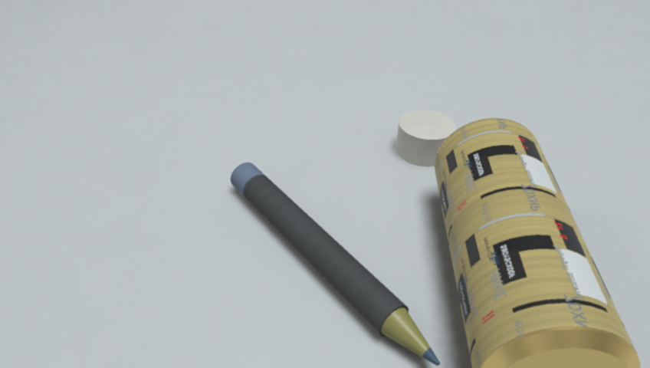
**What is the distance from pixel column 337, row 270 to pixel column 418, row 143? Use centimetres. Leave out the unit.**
11

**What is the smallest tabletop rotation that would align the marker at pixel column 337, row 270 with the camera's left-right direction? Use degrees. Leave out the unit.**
53

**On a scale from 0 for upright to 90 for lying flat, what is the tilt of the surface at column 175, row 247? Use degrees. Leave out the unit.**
90

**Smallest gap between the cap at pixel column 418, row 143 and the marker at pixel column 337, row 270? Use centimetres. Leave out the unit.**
8

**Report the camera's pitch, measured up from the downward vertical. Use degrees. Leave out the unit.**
52

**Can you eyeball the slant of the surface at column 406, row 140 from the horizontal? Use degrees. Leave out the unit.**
90

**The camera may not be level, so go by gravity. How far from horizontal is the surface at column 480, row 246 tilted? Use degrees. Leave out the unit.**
51

